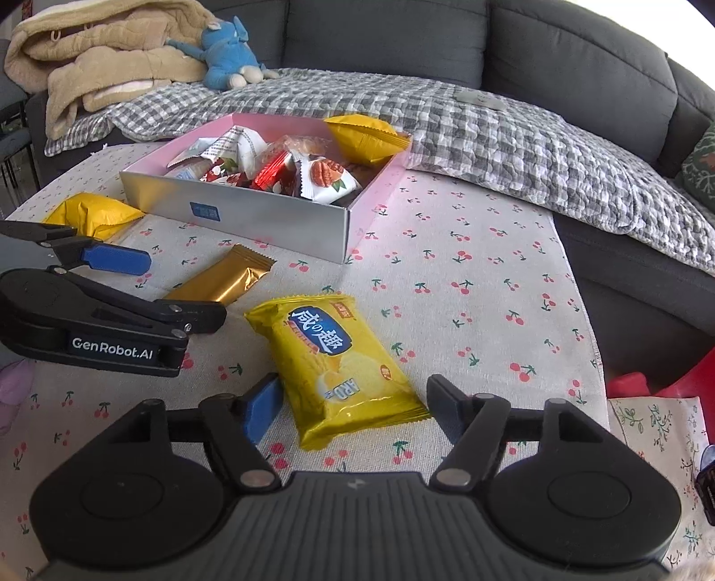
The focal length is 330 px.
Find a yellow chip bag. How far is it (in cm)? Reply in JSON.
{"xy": [341, 380], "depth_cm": 12.8}
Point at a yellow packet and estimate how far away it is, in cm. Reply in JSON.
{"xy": [366, 140], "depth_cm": 26.3}
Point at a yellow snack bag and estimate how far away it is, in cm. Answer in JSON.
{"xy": [98, 216], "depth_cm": 23.3}
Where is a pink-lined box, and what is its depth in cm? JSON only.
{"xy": [299, 225], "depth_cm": 22.4}
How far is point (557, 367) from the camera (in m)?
0.18
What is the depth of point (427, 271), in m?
0.24
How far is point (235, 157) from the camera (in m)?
0.28
